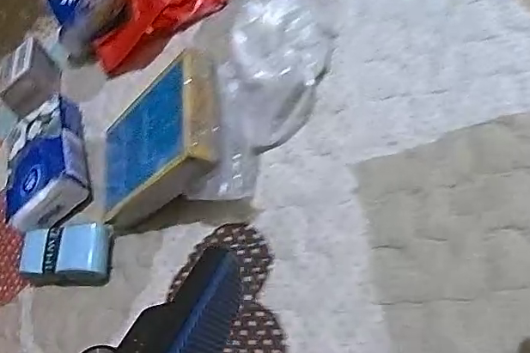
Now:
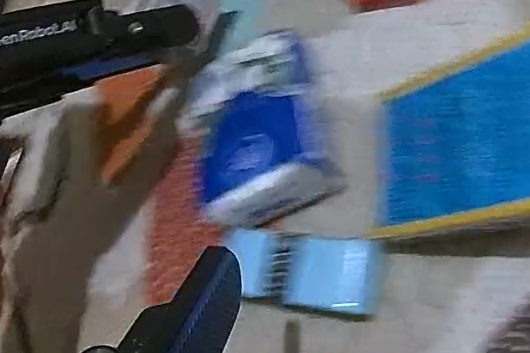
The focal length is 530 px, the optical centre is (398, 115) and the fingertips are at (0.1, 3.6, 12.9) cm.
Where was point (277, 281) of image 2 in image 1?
[51, 261]
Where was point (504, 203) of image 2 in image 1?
[153, 177]
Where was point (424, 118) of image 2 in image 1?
[125, 137]
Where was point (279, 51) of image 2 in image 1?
[53, 109]
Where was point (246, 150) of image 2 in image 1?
[31, 176]
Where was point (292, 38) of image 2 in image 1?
[63, 101]
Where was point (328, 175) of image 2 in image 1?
[81, 187]
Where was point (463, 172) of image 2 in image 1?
[138, 164]
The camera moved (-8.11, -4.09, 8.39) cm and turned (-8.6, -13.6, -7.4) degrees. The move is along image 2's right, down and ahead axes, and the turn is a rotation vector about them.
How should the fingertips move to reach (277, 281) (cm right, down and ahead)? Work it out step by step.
Same point in image 1: (51, 261)
Lens distortion: too large to triangulate
Depth: about 17.5 cm
Right of the camera: about -4.2 cm
Down from the camera: about 5.8 cm
Offset = (right, down, depth) - fingertips = (-4.2, 5.8, 17.5) - (0.1, 3.6, 12.9) = (-4.3, 2.2, 4.6) cm
If I closed now, would that point be between the fingertips? no
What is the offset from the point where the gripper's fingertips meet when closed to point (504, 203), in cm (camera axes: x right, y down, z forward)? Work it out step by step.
Same point in image 1: (153, 177)
Lens distortion: too large to triangulate
Depth: about 13.9 cm
Right of the camera: about 2.9 cm
Down from the camera: about 2.4 cm
Offset = (right, down, depth) - fingertips = (2.9, 2.4, 13.9) - (0.1, 3.6, 12.9) = (2.8, -1.2, 1.0) cm
If I closed now, would that point be between the fingertips? maybe
